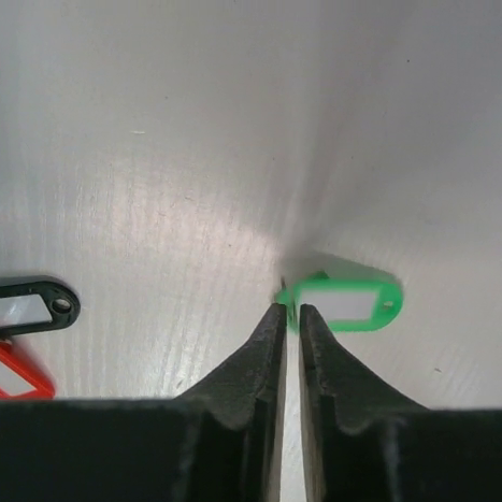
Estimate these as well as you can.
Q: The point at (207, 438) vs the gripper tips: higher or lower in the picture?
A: lower
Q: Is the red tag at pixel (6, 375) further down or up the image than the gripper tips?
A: down
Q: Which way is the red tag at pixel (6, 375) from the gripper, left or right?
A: left
